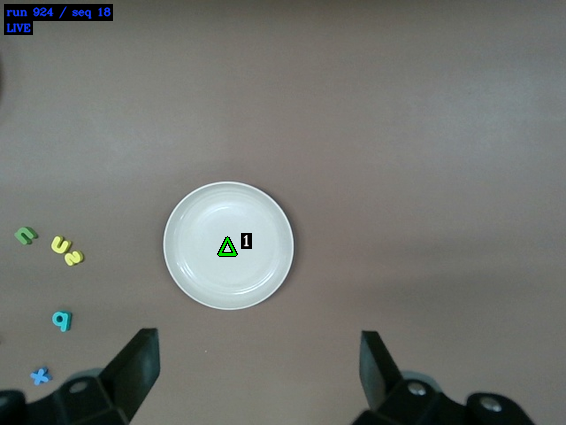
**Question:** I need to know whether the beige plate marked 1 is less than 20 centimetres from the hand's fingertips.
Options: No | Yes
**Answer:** No

